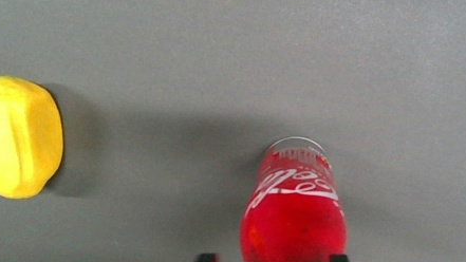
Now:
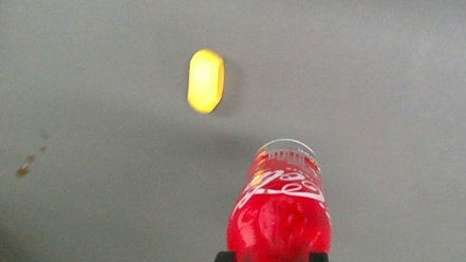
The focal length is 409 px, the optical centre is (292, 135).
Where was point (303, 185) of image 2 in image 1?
moved
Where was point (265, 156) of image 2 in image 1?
moved
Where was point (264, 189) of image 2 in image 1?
moved
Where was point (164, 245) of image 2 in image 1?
out of view
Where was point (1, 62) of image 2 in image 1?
out of view
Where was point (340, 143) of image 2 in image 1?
hidden
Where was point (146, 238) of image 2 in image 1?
out of view
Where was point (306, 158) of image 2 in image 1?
moved
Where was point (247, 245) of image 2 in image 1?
moved
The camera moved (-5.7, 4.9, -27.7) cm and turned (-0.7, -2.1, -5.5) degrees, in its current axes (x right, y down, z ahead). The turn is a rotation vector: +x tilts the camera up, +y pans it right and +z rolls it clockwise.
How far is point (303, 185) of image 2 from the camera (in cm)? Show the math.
Match in image 1: it moved, so can't triangulate
Estimated depth ≈ 18.5 cm
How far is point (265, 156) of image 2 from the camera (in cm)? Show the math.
Match in image 1: it moved, so can't triangulate
Estimated depth ≈ 22.6 cm
